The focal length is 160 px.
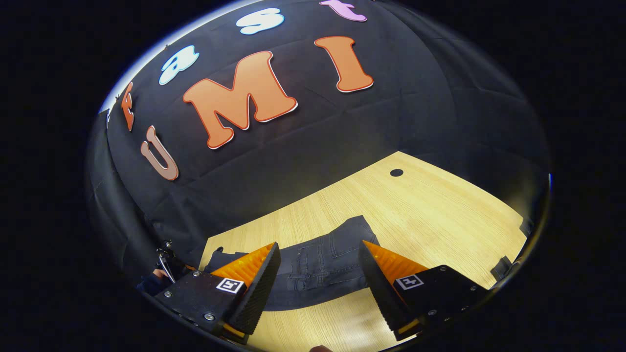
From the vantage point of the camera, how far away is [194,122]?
39.3 cm

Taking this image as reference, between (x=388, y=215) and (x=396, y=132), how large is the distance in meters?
0.45

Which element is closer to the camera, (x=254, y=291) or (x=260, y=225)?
(x=254, y=291)

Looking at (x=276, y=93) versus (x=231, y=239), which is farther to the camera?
(x=231, y=239)

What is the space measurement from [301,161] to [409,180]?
16.05 inches

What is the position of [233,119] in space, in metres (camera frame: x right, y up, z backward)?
(-0.261, 0.223, -0.424)

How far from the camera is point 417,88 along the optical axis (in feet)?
1.59

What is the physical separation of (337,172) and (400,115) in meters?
0.42

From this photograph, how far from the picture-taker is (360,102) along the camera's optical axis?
1.643 feet

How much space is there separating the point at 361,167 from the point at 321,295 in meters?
0.58

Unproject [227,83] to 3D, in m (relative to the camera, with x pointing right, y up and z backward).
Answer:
(-0.274, 0.343, -0.347)

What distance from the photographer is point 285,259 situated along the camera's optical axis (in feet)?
1.28

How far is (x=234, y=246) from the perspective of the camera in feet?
1.78

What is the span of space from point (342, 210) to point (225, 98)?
57.0cm

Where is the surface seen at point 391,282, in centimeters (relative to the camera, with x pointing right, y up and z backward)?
(5.0, -7.6, -7.2)

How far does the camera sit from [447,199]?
0.34m

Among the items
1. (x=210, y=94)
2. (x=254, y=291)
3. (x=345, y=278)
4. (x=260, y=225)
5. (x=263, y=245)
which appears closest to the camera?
(x=254, y=291)

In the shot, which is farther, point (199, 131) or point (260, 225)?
point (260, 225)

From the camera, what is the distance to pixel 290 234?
494mm

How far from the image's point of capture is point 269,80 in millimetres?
378

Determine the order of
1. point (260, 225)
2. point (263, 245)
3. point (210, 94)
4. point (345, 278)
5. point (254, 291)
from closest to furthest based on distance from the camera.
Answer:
1. point (254, 291)
2. point (345, 278)
3. point (210, 94)
4. point (263, 245)
5. point (260, 225)

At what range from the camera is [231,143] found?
47.0 cm

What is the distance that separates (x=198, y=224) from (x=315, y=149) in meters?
0.73
